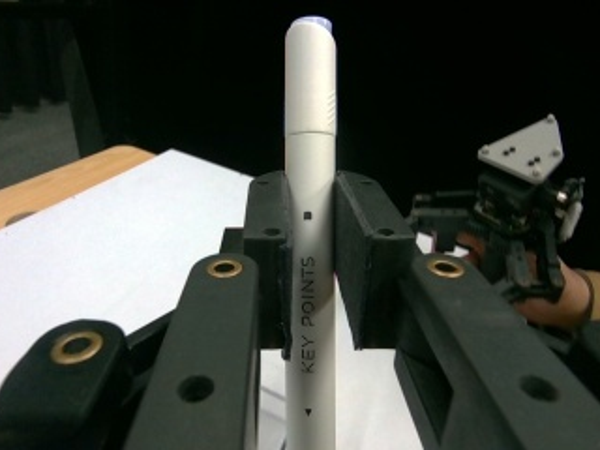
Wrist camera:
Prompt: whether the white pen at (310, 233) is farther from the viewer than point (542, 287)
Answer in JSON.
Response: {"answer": false}

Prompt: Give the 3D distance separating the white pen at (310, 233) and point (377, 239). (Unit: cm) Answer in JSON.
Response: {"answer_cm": 3.2}

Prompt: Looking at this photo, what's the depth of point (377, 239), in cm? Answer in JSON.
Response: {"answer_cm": 8.2}

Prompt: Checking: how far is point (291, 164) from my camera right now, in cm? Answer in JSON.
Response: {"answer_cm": 11.5}

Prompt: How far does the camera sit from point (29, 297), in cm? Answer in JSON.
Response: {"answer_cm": 33.8}

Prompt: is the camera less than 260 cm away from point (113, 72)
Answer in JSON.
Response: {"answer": true}

